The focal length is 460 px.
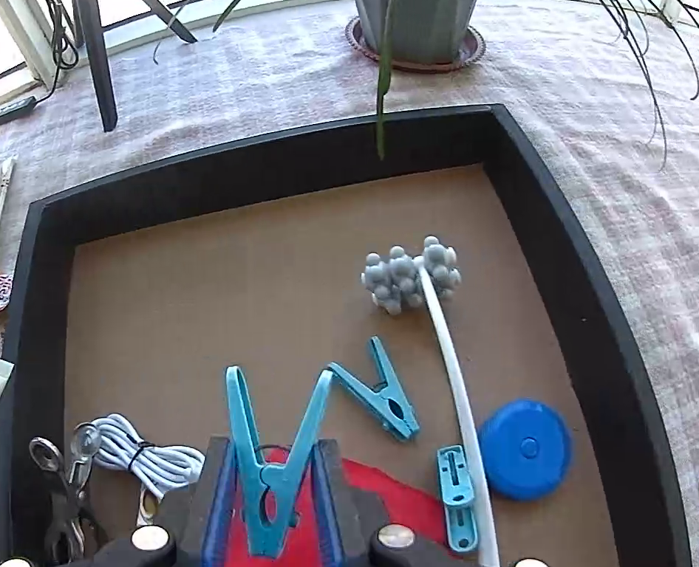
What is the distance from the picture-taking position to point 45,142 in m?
0.35

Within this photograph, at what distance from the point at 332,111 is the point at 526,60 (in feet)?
0.71

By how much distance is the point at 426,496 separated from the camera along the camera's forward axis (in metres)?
0.18

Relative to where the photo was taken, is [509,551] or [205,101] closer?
[509,551]

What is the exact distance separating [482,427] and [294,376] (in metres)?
0.10

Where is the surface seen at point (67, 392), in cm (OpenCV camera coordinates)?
(-16.2, 6.1, 22.2)

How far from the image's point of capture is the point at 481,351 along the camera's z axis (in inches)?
9.30

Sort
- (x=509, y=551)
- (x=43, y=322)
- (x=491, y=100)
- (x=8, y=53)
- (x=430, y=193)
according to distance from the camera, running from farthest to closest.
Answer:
(x=8, y=53) → (x=491, y=100) → (x=430, y=193) → (x=43, y=322) → (x=509, y=551)

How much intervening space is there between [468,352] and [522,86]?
26.7 centimetres

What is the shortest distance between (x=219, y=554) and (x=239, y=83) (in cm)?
38.0

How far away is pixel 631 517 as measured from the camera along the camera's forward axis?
17.2 centimetres

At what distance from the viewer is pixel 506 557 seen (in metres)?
0.18

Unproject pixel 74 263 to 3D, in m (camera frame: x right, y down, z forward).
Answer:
(-0.185, -0.018, 0.268)

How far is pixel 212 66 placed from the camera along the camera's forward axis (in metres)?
0.39

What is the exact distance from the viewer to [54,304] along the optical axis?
9.27 inches

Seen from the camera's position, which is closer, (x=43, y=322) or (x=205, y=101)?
(x=43, y=322)

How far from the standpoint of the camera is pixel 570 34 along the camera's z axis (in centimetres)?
43.3

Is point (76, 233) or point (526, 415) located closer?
point (526, 415)

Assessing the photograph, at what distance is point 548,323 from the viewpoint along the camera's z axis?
0.801ft

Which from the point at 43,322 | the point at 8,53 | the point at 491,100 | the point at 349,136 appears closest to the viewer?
the point at 43,322

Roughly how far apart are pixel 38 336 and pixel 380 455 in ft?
0.65

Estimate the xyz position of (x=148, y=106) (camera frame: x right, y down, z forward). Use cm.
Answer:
(-17.3, -16.4, 35.9)

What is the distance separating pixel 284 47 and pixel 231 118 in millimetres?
118
